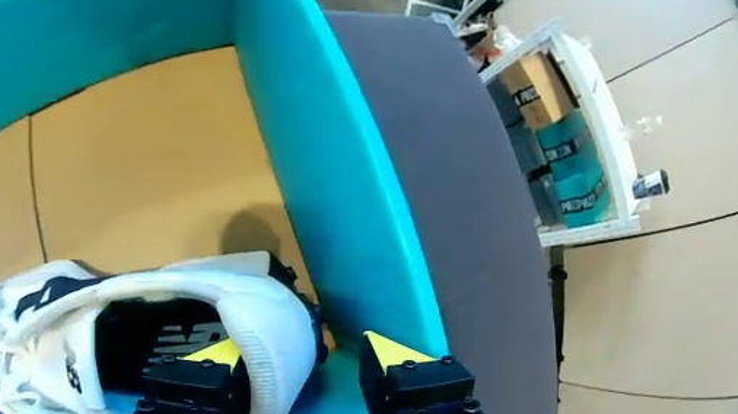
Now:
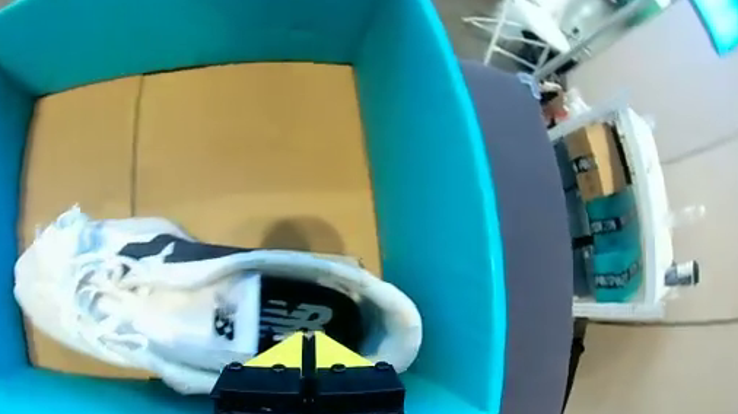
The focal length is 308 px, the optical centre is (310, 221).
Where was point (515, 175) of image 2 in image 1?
[443, 120]
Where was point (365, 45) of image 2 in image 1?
[236, 20]
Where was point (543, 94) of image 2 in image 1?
[468, 35]
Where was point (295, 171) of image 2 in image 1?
[189, 172]
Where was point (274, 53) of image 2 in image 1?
[150, 54]
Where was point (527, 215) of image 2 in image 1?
[465, 159]
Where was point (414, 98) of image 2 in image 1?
[285, 61]
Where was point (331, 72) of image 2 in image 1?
[215, 57]
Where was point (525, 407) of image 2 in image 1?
[511, 359]
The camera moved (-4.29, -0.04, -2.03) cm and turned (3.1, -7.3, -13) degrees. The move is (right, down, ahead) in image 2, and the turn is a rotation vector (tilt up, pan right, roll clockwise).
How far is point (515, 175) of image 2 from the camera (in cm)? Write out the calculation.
Match in image 1: (443, 120)
Lens distortion: too large to triangulate
Estimated depth ≈ 31.7 cm
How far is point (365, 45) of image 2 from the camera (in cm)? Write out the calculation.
Match in image 1: (236, 20)
Lens distortion: too large to triangulate
Estimated depth ≈ 24.3 cm
